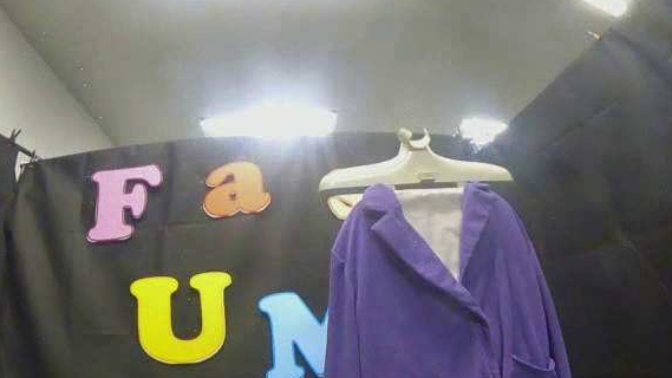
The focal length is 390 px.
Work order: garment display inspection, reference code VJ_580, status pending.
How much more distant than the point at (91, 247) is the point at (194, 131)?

223.9 centimetres

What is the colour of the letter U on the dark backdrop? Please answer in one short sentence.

The letter U is yellow.

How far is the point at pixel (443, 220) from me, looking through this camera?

65.2 centimetres

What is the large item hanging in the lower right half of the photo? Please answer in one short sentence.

It is a purple jacket.

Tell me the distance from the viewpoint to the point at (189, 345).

96.7 centimetres

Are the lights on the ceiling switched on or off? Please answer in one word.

On

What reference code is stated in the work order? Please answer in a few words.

VJ_580

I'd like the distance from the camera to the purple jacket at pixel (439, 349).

51.1 centimetres

